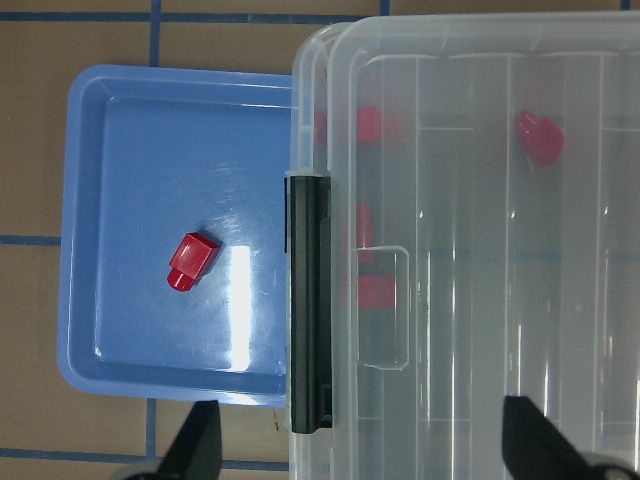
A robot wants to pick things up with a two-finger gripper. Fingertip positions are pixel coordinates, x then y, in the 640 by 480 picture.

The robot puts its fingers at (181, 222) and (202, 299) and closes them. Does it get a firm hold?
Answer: Yes

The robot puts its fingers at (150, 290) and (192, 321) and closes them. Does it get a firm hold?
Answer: No

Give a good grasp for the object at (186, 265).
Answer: [[170, 249], [215, 276]]

